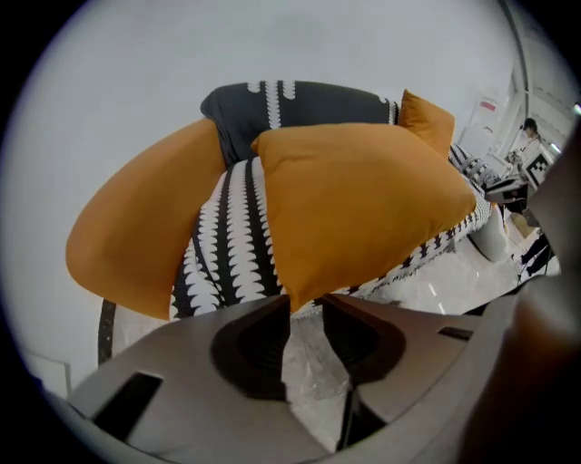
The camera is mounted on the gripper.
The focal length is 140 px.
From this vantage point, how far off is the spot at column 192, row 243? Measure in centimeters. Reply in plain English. From the viewpoint of this photo, the spot at column 192, row 243 is 20.3 centimeters away.
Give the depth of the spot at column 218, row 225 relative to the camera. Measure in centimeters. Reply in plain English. The distance between the lens and the spot at column 218, row 225 is 23.4 centimeters.
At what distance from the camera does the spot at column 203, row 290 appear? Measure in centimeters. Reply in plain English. From where the picture was taken, the spot at column 203, row 290 is about 15.0 centimeters away.
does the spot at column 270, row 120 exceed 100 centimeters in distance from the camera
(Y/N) N
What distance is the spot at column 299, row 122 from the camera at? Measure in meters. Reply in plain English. The spot at column 299, row 122 lies at roughly 0.440 meters from the camera.
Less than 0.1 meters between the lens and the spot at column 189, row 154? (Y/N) N
